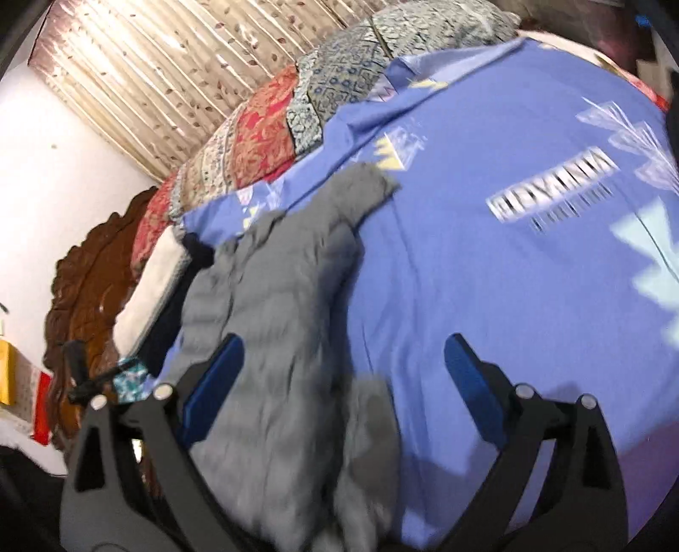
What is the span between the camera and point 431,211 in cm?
28.2

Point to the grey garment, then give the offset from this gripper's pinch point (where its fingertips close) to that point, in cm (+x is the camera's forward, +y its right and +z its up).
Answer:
[271,339], offset (11.2, -7.1, -3.3)

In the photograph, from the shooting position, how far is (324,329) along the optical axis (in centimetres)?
24.7

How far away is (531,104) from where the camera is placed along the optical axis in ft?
0.814

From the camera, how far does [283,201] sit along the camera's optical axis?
1.901ft

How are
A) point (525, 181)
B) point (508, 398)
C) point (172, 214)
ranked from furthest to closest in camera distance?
point (172, 214), point (525, 181), point (508, 398)

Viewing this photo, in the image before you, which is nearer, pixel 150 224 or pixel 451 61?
pixel 451 61

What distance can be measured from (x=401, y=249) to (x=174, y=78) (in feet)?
5.110

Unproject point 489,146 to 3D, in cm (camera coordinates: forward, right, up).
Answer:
(27.0, 18.6, 15.6)

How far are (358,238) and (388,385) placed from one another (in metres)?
0.191

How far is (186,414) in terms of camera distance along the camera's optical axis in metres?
0.060

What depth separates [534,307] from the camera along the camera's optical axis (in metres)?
0.163

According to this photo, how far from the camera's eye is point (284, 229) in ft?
1.087

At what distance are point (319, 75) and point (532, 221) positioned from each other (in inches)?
24.10

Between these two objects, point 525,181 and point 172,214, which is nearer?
point 525,181

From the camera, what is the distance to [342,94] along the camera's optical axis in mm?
518

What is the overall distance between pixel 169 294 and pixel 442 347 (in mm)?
751

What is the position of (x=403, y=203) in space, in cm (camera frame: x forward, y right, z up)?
(32.0, 7.5, 8.3)
